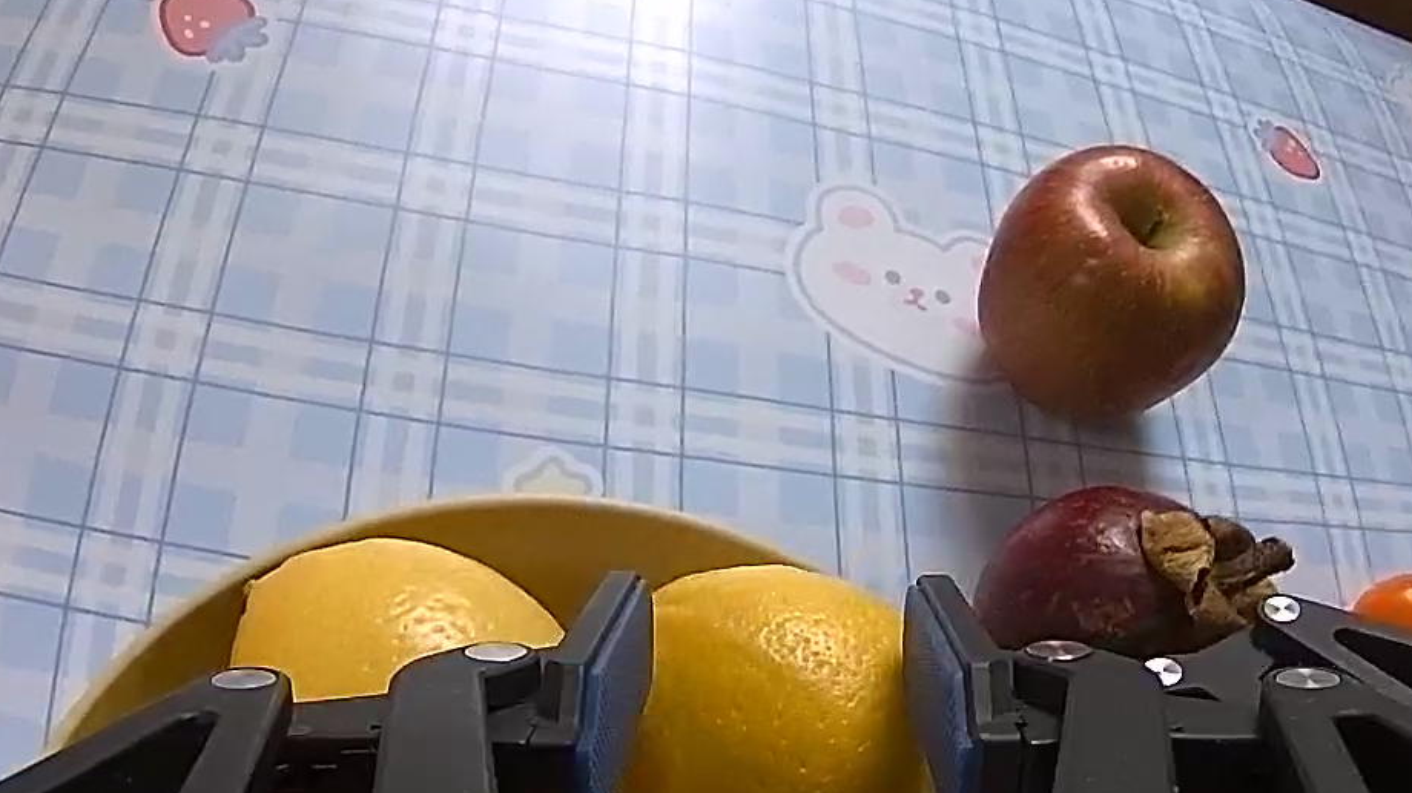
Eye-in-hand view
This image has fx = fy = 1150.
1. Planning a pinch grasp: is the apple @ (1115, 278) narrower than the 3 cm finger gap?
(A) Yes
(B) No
(B)
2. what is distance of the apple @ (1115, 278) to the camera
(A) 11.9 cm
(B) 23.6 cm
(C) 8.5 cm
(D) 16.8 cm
(B)
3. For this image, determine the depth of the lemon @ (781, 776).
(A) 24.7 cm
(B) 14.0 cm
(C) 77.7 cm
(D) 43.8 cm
(B)
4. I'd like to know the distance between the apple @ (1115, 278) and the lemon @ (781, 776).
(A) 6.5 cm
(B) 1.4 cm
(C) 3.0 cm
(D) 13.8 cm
(D)
